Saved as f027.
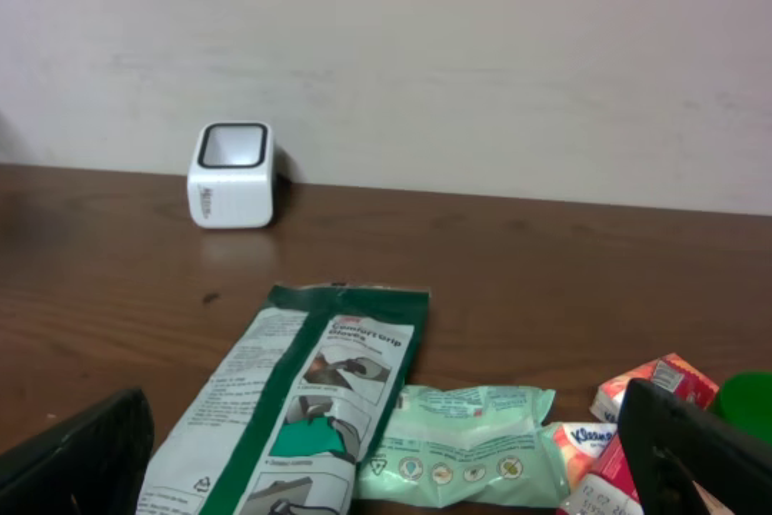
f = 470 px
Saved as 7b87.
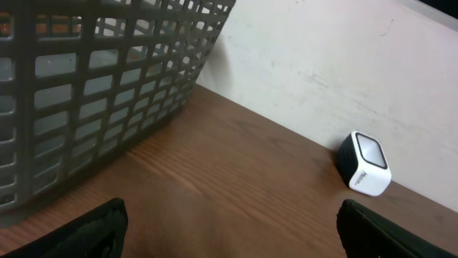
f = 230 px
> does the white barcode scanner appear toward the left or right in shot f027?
left
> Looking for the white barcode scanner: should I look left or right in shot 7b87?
right
